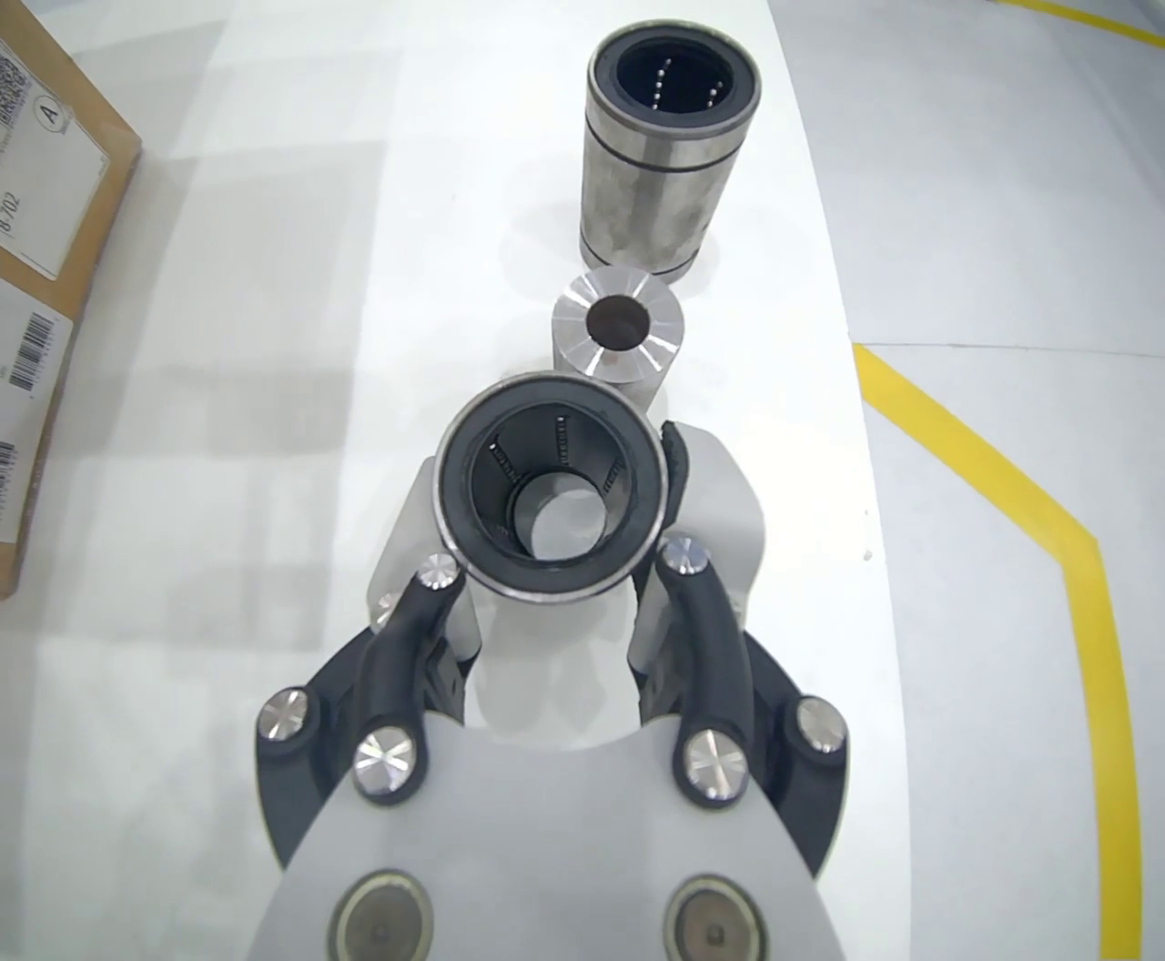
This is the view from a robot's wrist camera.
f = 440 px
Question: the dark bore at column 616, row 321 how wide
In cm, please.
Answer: I'd estimate 1.8 cm.

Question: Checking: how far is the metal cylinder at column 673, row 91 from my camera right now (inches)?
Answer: 5.6 in from the camera.

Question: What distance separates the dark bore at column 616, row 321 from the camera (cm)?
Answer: About 12.4 cm from the camera.

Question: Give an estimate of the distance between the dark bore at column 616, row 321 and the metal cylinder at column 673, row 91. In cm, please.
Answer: approx 9.1 cm

